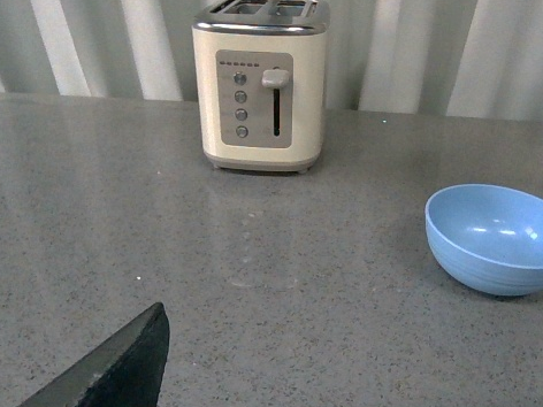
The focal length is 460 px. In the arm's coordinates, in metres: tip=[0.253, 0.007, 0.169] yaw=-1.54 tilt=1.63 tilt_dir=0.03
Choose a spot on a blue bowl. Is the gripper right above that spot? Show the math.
Blue bowl: pixel (505, 243)
Going straight down, the gripper lands: below the image
Offset right in the image ≈ 0.186 m
Offset up in the image ≈ 0.307 m
Image right, in the arm's axes = (cos(yaw), sin(yaw)) = (cos(-1.54), sin(-1.54)) = (0.031, -1.000)
Image up, in the arm's axes = (-sin(yaw), cos(yaw)) = (1.000, 0.031)
Move = offset right × image right + offset up × image up = 0.186 × (0.031, -1.000) + 0.307 × (1.000, 0.031) = (0.313, -0.176) m
New position = tip + move = (0.253, 0.007) + (0.313, -0.176) = (0.566, -0.169) m
Distance to move = √(0.313² + (-0.176)²) = 0.359 m
Lined up (within 0.02 m)? 0.359 ≥ 0.02, so no
